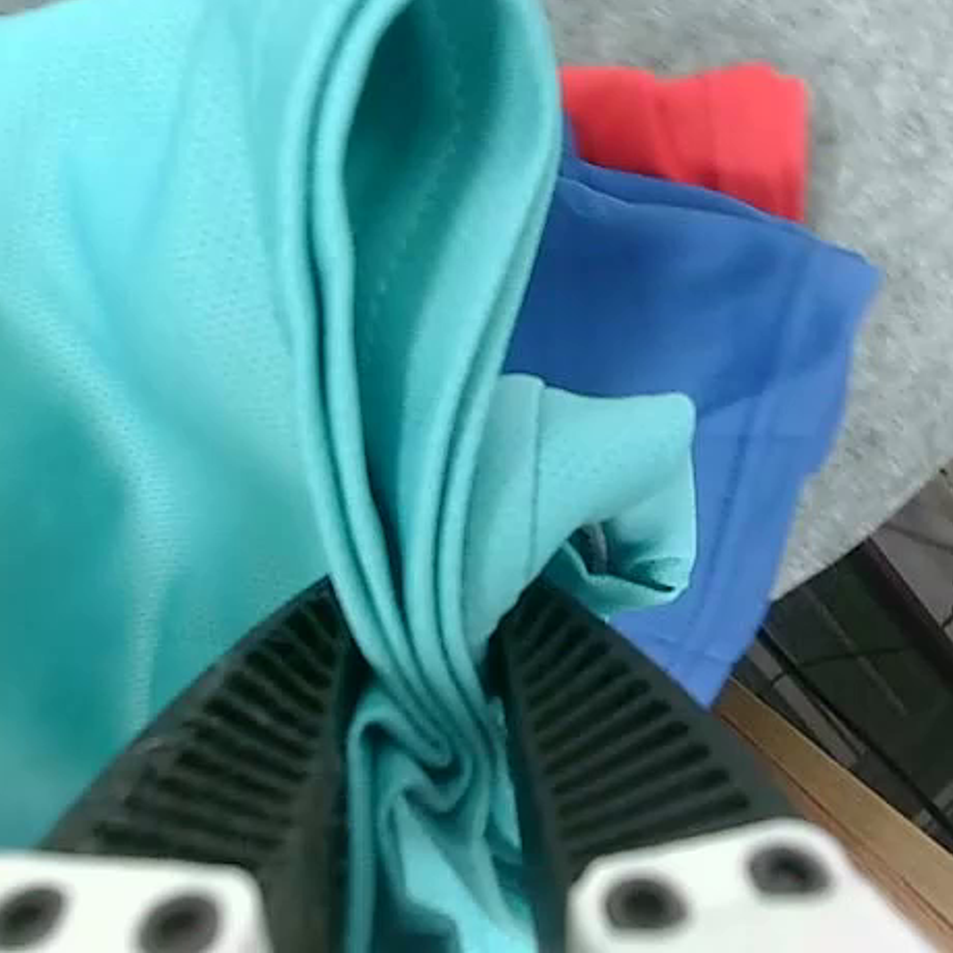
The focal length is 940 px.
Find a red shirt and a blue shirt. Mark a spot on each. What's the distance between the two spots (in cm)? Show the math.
Red shirt: at (690, 127), depth: about 23.9 cm
Blue shirt: at (707, 353), depth: about 23.9 cm
Gap in the image plane: about 5.7 cm
Depth gap = 23.9 - 23.9 = 0.0 cm
Straight-line distance = sqrt(gap in the image plane^2 + depth gap^2) = sqrt(5.7^2 + 0.0^2) = 5.7 cm
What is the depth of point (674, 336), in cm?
23.9
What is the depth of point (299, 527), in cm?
14.1
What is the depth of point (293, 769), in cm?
9.0
